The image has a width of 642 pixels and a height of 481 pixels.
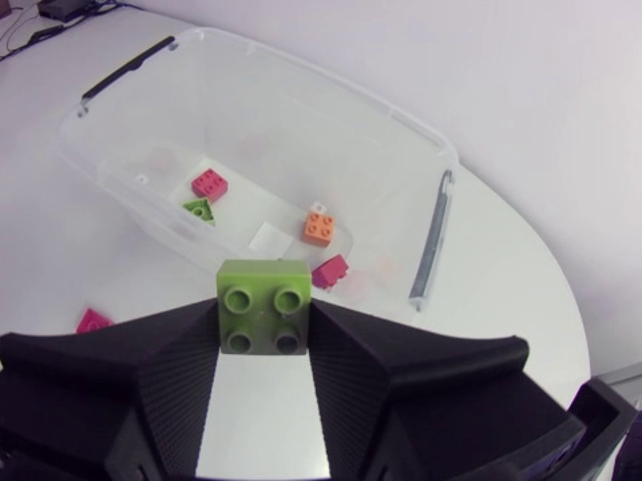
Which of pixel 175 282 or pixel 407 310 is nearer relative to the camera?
pixel 407 310

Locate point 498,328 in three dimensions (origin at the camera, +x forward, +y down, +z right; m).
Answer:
(0.394, 0.133, 0.274)

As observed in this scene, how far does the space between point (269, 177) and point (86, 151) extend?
9.03 inches

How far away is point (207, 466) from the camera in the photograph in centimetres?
22.9

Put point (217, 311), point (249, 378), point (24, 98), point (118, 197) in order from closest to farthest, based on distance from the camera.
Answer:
point (217, 311) → point (118, 197) → point (249, 378) → point (24, 98)

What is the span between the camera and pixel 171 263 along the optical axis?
0.305m

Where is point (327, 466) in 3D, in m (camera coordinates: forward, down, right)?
(0.262, 0.243, 0.019)

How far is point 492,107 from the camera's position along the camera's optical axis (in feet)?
1.366

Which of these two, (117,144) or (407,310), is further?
(117,144)

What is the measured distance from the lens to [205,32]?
229mm

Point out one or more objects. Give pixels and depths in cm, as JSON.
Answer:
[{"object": "light green brick", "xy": [262, 307], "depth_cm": 9.3}, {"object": "container", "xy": [293, 70], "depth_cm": 24.2}]

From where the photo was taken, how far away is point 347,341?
66 millimetres

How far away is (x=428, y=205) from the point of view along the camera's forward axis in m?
0.243

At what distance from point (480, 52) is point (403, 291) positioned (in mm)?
403

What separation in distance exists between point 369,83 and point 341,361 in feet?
1.776

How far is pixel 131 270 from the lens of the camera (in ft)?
0.945

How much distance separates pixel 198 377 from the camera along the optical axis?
0.072 metres

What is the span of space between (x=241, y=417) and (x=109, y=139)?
0.293m
